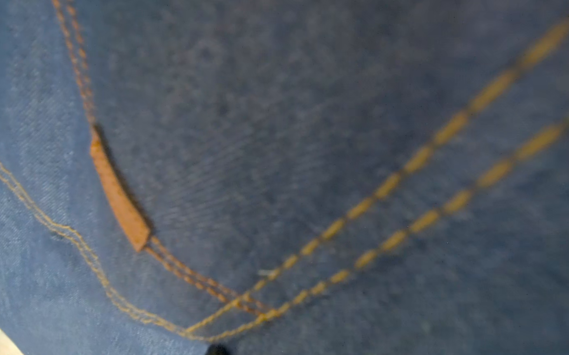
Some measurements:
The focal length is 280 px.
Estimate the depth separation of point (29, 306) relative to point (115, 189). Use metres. Around 0.069 meters, I think.
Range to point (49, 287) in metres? 0.122 meters or so.
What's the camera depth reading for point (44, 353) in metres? 0.170 meters or so.
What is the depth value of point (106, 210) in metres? It's roughly 0.080 meters from the lens.
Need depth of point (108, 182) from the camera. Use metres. Maybe 0.073 meters.
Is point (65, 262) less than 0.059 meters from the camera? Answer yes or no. No
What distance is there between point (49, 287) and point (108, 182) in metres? roughly 0.097 meters
